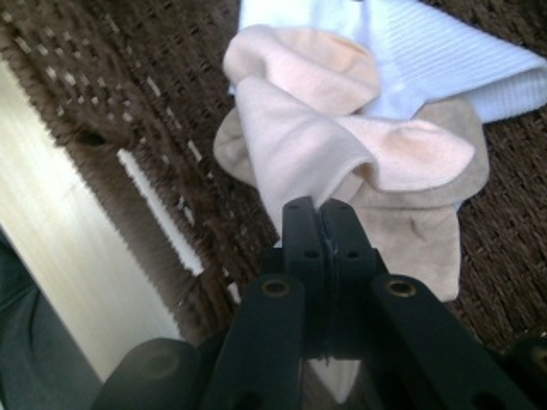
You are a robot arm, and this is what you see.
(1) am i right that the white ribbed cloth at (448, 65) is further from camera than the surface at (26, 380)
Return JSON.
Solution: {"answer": false}
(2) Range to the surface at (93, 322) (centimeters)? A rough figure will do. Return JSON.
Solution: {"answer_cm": 29}
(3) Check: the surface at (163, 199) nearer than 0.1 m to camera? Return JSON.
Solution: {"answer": false}
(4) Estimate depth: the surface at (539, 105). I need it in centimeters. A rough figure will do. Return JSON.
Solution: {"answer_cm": 22}
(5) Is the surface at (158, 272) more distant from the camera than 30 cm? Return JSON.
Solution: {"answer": false}
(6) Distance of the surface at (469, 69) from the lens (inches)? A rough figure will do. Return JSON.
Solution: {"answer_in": 8}
